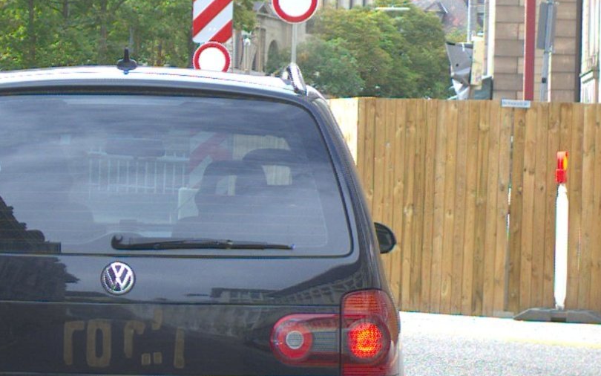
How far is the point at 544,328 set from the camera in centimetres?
2168

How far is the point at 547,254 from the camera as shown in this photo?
77.4ft

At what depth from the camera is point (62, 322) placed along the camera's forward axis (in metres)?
6.97

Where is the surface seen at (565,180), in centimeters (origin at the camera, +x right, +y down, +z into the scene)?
(243, -7, 2350)

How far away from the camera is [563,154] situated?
927 inches

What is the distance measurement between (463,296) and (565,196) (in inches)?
53.2

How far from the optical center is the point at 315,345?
7.04 m

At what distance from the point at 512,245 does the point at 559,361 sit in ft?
17.7

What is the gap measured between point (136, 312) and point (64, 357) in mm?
240

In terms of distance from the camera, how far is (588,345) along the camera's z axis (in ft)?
65.0

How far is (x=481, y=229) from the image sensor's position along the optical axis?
23.7 meters

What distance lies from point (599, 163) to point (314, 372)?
1667 centimetres

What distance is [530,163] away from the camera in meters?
23.6

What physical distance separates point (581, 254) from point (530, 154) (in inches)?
42.3

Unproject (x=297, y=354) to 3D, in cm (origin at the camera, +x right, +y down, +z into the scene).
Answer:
(-1, 46, 707)

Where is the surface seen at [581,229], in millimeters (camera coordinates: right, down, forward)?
(2542, 379, 23208)

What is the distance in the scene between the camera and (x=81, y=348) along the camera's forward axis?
22.9 ft
